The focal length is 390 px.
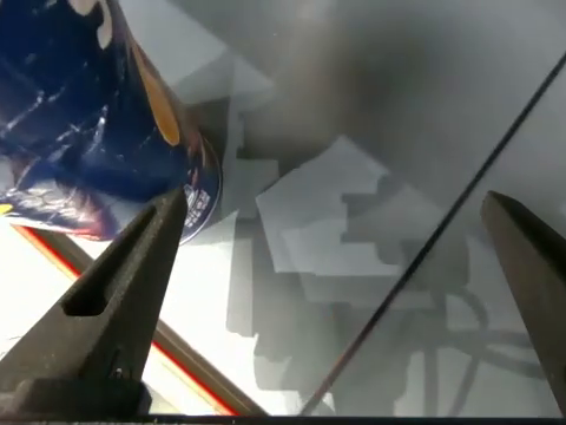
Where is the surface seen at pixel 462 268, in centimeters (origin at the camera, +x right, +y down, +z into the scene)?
(9.3, 2.9, 19.3)

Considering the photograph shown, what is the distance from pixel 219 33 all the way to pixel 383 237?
151mm

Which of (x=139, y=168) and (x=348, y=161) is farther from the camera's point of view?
(x=348, y=161)

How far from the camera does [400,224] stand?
19.8 centimetres

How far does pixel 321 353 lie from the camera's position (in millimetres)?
182

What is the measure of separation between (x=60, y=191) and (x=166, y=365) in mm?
115

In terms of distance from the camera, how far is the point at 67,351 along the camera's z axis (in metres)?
0.07

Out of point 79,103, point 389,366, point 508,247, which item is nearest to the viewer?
point 79,103

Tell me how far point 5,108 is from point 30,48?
0.039ft

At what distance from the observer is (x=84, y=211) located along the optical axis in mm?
105

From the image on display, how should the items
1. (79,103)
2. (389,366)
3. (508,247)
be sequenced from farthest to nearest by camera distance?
(389,366)
(508,247)
(79,103)

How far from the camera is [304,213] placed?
0.654ft

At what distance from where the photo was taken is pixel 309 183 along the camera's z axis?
204 mm

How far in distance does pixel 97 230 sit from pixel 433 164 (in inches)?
6.55

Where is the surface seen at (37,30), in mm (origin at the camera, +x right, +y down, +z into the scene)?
(-38, -29, 63)

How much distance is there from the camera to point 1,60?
2.47 inches

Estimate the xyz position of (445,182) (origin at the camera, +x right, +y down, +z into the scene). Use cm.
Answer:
(8.9, -1.6, 20.5)

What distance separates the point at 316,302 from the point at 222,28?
16.5 cm

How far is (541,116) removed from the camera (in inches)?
8.49

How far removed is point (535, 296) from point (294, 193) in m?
0.13

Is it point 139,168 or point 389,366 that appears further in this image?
point 389,366

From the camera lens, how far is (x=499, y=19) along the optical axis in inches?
9.13

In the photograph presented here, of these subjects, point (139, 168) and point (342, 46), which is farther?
point (342, 46)
